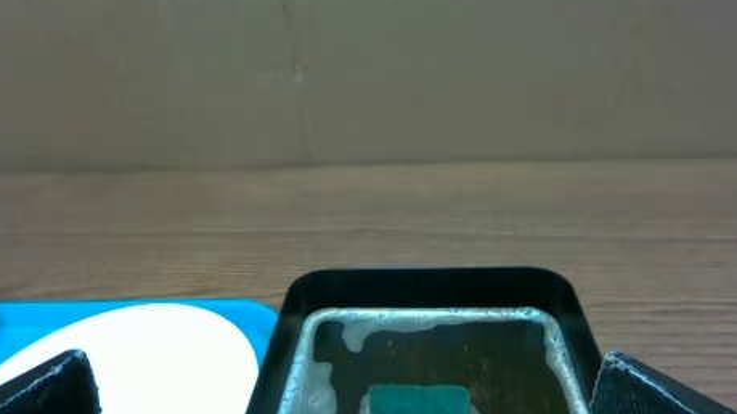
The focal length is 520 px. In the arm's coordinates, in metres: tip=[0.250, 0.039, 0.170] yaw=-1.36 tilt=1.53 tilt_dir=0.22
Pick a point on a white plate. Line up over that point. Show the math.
White plate: at (171, 353)
Where the gripper would land: below the picture
Offset right in the picture: about -0.140 m
Offset up in the picture: about 0.201 m
Picture right, in the arm's axes = (cos(yaw), sin(yaw)) = (cos(-1.36), sin(-1.36)) = (0.209, -0.978)
Picture up, in the arm's axes = (-sin(yaw), cos(yaw)) = (0.978, 0.209)
Move = offset right * picture right + offset up * picture up = -0.140 * (0.209, -0.978) + 0.201 * (0.978, 0.209) = (0.167, 0.179) m
Target = tip + move = (0.250, 0.039) + (0.167, 0.179) = (0.417, 0.218) m
Distance to move = sqrt(0.167^2 + 0.179^2) = 0.245 m
Lined up before moving (within 0.02 m)? 0.245 >= 0.02, so no
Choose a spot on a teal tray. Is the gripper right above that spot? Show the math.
Teal tray: at (10, 324)
Where the gripper would land: below the picture
Offset right in the picture: about -0.286 m
Offset up in the picture: about 0.246 m
Picture right, in the arm's axes = (cos(yaw), sin(yaw)) = (cos(-1.36), sin(-1.36)) = (0.209, -0.978)
Picture up, in the arm's axes = (-sin(yaw), cos(yaw)) = (0.978, 0.209)
Move = offset right * picture right + offset up * picture up = -0.286 * (0.209, -0.978) + 0.246 * (0.978, 0.209) = (0.181, 0.331) m
Target = tip + move = (0.250, 0.039) + (0.181, 0.331) = (0.431, 0.370) m
Distance to move = sqrt(0.181^2 + 0.331^2) = 0.377 m
Lined up (within 0.02 m)? 0.377 >= 0.02, so no
